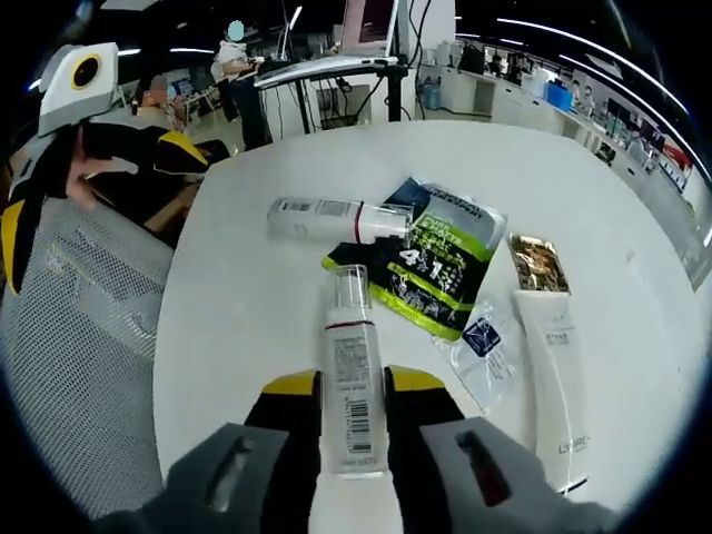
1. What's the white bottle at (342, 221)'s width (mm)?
To grasp the white bottle at (342, 221), the gripper must open about 31 millimetres.
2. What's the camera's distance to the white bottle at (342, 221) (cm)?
The white bottle at (342, 221) sits 17.4 centimetres from the camera.
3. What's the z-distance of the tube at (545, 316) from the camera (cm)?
The tube at (545, 316) sits 12.8 centimetres from the camera.
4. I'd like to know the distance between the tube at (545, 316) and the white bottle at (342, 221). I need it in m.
Taking depth into account, the tube at (545, 316) and the white bottle at (342, 221) are 0.173 metres apart.
